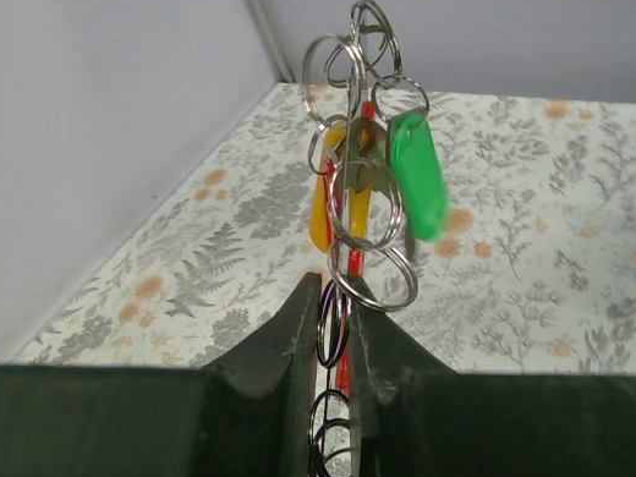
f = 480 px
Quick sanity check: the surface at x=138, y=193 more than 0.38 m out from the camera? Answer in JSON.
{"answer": true}
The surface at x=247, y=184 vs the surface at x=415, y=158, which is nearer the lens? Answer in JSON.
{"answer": "surface at x=415, y=158"}
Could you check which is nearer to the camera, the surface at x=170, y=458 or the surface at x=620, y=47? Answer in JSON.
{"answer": "surface at x=170, y=458"}
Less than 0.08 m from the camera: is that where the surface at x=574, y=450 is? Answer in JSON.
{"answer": true}
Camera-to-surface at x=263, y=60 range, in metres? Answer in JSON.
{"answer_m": 0.914}
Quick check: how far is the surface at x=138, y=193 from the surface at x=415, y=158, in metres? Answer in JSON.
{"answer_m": 0.703}
